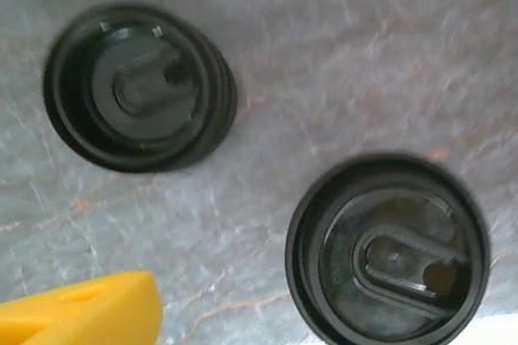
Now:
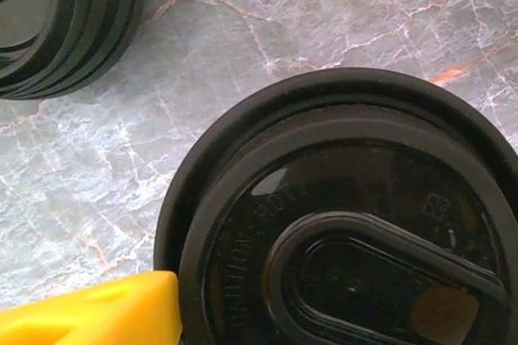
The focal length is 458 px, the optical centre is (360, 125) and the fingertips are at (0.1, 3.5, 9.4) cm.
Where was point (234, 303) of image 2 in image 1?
[335, 270]
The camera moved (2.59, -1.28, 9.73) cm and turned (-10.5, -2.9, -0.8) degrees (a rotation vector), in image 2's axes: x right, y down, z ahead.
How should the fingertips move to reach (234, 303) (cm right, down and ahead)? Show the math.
Match in image 1: (335, 270)
Lens distortion: small
Without the rotation = (335, 270) rotated by (10.5, 2.9, 0.8) degrees = (357, 181)
Parallax in x = 357 − 234 = 123 px
Pixels from centre = 357 − 360 = -3 px
Depth = (focal length × move right − pixels from centre × move ahead) / parallax = (458 × 2.59 − (-3) × 9.73) / 123 = (1186.22 − (-29.19)) / 123 = 1215.41 / 123 = 9.9 cm
Right of the camera = (x − centre x) × depth / focal length = (234 − 360) × 9.9 / 458 = -2.7 cm
Down from the camera = (y − centre y) × depth / focal length = (303 − 125) × 9.9 / 458 = 3.8 cm
Offset = (right, down, depth) − fingertips = (-2.7, 3.8, 9.9) − (0.1, 3.5, 9.4) = (-2.8, 0.3, 0.5) cm
Would closing now pinch that exact spot? maybe
